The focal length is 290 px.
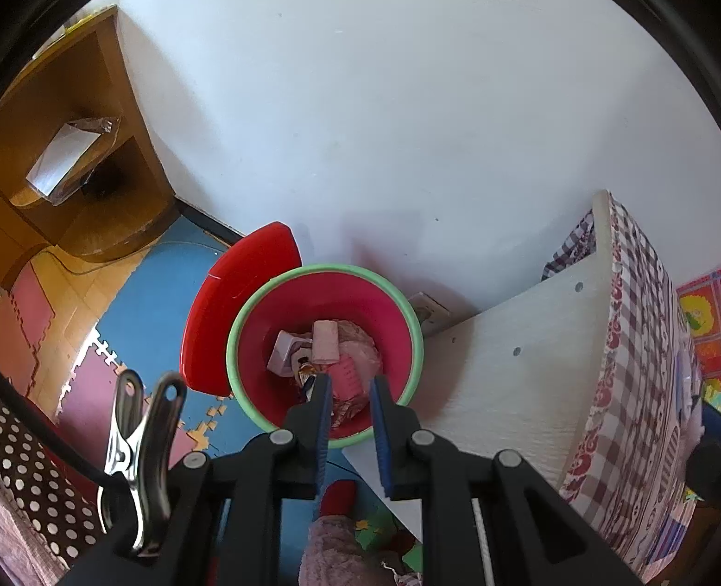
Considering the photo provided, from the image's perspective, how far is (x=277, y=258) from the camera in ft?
1.406

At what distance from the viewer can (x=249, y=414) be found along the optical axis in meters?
0.296

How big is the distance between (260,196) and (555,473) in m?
0.641

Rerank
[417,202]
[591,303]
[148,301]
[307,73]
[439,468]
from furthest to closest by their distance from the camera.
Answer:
[148,301] → [417,202] → [307,73] → [591,303] → [439,468]

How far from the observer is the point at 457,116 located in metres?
0.236

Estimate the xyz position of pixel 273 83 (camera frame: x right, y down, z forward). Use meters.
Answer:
(-0.111, -0.280, 0.288)

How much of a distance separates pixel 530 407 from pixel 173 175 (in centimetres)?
93.2

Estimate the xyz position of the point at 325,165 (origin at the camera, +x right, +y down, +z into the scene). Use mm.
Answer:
(-49, -190, 389)

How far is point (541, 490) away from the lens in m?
0.047

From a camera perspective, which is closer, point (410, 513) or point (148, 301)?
point (410, 513)

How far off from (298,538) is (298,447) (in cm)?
90.8

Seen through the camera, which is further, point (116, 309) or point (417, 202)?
point (116, 309)

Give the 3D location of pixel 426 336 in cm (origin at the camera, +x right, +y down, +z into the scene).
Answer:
(16.0, 10.5, 67.1)

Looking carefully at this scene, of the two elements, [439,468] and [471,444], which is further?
[471,444]

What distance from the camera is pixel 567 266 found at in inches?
11.51

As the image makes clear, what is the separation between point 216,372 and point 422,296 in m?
0.403

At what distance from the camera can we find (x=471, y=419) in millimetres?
310

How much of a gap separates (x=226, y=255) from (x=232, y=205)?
0.350m

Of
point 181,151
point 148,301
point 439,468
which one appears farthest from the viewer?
point 148,301

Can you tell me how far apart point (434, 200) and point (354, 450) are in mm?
592

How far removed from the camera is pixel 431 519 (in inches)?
1.83

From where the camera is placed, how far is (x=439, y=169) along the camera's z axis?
1.005 ft

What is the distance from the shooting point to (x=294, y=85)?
0.923 ft
